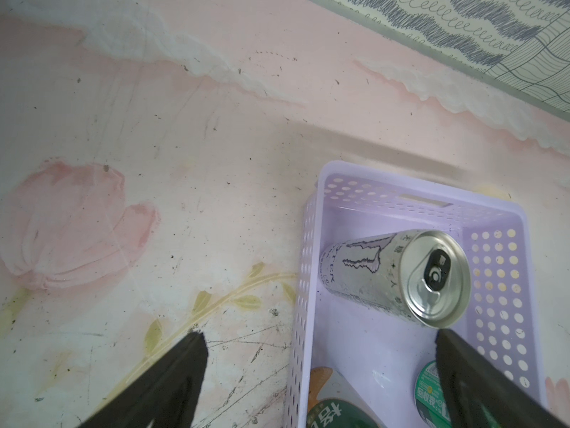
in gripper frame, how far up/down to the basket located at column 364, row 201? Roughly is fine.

3cm down

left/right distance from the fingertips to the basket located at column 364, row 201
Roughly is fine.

5cm to the right

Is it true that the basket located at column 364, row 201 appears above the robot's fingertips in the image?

yes

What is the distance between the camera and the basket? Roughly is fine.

28cm

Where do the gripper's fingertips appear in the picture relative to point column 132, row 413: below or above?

above

